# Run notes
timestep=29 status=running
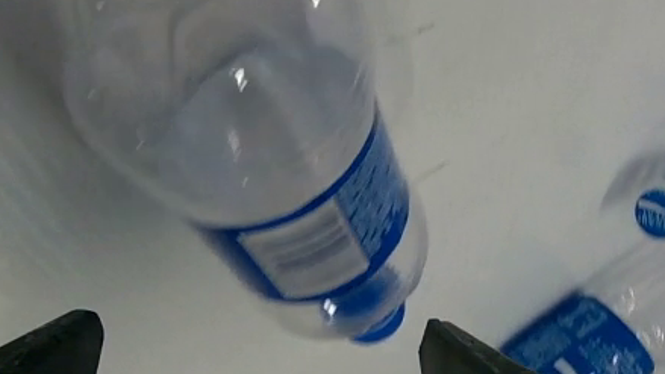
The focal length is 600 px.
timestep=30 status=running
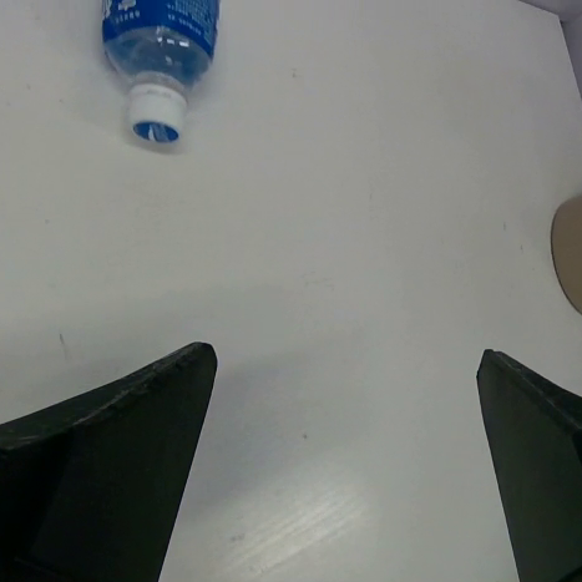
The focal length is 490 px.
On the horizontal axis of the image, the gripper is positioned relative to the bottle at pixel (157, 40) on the right.
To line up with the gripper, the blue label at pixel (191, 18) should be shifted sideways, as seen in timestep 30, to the right.
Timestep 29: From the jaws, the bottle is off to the left as seen in the photo.
